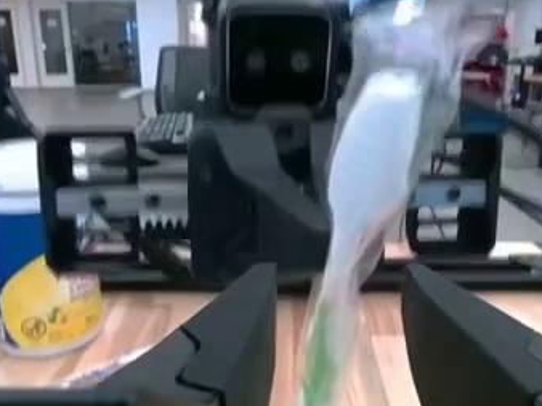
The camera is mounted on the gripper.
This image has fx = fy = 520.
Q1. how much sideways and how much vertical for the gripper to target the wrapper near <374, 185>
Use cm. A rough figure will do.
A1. 0 cm right, then 3 cm up

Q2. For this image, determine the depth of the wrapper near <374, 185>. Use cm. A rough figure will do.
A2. 9 cm

